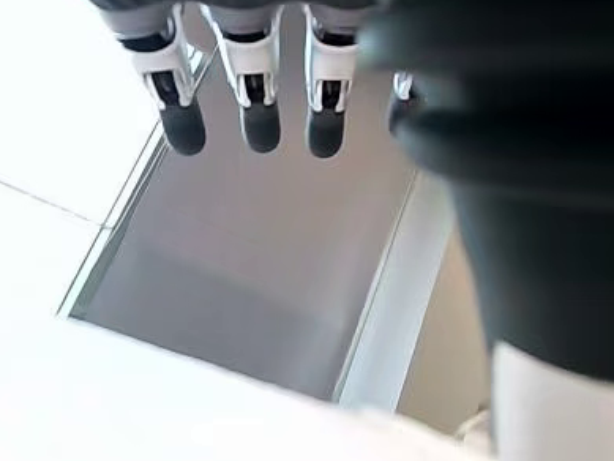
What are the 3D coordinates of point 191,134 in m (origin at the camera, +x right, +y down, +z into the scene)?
(-0.044, -0.036, 0.176)

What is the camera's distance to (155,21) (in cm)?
11.1

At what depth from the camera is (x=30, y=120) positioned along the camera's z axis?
136.4 centimetres

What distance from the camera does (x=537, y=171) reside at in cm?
5.8

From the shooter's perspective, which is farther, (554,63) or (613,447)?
(613,447)

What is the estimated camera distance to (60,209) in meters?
1.399

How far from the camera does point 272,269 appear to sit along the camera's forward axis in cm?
162.8

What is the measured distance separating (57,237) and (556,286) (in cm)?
155.5

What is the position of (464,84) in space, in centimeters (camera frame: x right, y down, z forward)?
(1.9, -1.8, 5.9)

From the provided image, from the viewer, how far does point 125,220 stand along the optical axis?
1447mm

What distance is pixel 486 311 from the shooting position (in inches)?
3.10

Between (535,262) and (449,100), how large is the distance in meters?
0.026

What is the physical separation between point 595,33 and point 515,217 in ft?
0.081

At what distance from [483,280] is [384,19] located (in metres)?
0.042

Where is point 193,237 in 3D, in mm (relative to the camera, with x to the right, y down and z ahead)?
(-371, 22, 1535)

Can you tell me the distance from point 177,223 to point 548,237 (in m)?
1.519

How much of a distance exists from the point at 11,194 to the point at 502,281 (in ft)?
5.147

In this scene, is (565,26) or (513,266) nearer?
(565,26)

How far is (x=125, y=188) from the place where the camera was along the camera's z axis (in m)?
1.445

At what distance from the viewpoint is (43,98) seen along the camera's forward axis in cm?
137.5
